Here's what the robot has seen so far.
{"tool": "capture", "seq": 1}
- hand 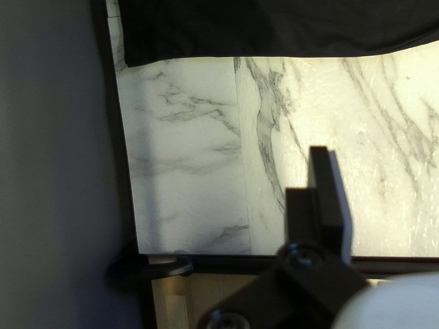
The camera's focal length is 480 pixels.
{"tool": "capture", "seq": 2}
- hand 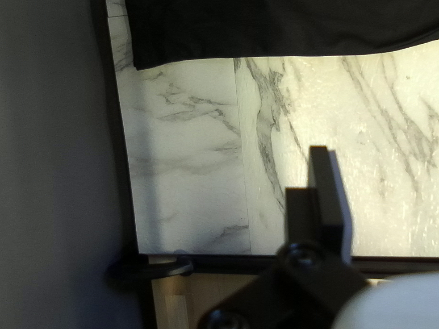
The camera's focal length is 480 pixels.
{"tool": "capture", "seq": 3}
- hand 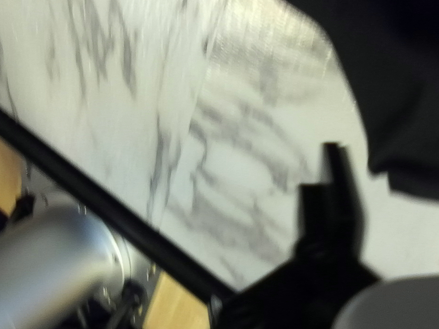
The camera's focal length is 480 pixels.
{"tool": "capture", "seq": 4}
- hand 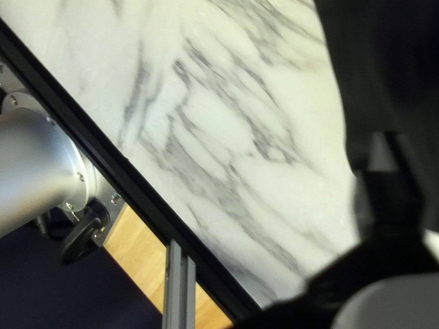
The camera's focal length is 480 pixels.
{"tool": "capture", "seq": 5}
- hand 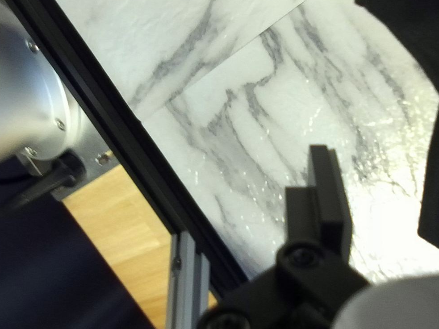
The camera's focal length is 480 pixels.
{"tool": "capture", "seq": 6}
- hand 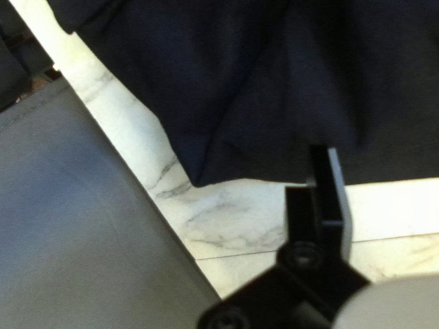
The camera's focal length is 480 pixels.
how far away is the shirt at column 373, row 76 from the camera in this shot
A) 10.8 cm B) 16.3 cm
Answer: B)
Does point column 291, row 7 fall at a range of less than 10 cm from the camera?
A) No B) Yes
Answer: A)
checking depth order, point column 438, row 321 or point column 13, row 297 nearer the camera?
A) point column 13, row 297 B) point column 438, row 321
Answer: B)
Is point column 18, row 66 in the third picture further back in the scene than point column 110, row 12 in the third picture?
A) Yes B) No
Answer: A)
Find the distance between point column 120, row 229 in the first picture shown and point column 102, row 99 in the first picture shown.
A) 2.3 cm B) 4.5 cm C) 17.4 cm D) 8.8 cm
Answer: C)
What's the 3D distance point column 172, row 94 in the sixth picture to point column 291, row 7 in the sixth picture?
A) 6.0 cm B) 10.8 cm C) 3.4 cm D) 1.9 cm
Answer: A)
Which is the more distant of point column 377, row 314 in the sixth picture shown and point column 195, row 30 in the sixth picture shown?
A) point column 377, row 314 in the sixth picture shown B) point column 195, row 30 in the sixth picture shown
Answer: B)
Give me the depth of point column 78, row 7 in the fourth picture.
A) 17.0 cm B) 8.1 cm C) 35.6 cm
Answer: C)
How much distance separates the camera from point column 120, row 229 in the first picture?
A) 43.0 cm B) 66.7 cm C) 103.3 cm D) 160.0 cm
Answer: B)
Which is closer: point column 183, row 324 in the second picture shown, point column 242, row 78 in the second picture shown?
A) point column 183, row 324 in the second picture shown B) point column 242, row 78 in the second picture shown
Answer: B)
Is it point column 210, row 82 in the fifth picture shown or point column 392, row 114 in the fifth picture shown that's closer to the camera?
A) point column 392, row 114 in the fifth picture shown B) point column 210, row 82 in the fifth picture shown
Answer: A)
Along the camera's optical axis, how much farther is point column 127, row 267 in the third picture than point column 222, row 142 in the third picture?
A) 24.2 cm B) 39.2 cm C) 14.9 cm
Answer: C)
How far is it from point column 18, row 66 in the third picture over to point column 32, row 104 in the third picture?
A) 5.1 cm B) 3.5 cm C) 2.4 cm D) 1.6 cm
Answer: B)
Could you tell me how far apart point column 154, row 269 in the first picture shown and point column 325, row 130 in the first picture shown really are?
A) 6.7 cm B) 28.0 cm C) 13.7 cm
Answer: B)
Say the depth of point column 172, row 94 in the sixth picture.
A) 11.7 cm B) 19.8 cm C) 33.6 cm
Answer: B)
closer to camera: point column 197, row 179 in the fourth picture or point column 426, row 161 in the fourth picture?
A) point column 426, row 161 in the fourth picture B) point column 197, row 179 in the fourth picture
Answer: A)
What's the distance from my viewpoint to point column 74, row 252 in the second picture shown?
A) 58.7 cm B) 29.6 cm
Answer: A)
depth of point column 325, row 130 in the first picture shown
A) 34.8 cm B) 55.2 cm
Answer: B)
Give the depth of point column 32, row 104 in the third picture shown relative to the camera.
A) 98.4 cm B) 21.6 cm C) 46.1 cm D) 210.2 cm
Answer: C)
